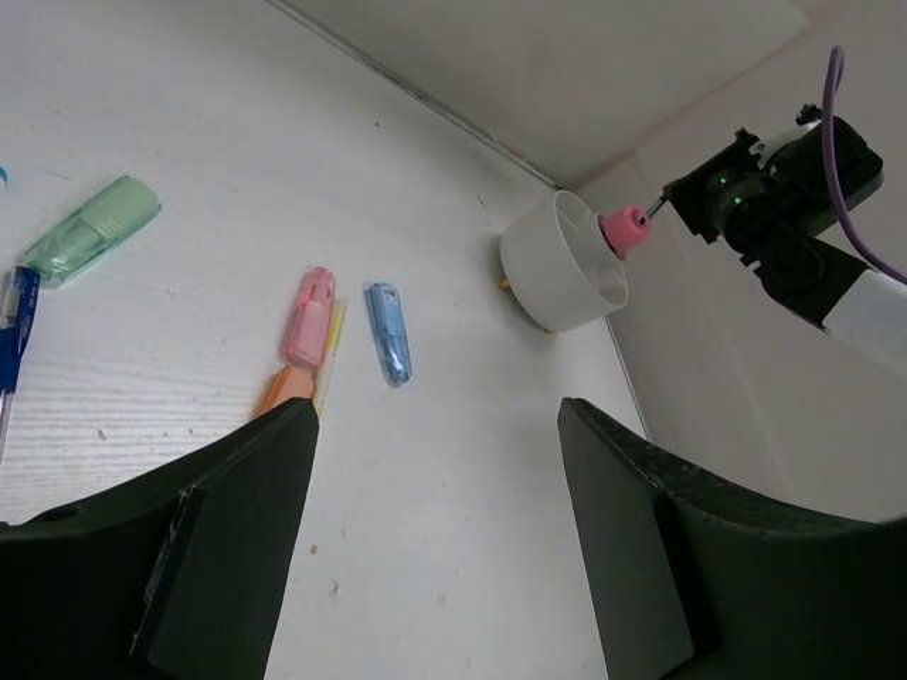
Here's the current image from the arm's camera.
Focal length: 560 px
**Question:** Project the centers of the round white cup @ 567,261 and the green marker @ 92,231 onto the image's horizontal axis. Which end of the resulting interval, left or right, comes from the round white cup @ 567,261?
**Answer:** right

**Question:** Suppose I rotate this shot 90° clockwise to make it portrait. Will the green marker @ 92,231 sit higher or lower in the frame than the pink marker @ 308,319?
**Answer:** higher

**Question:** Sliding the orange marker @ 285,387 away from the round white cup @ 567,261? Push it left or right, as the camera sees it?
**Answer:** left

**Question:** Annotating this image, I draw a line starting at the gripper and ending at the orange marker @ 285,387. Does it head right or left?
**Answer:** left

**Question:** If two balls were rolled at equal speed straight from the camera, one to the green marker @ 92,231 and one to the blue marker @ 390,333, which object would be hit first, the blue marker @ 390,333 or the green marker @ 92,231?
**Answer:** the green marker

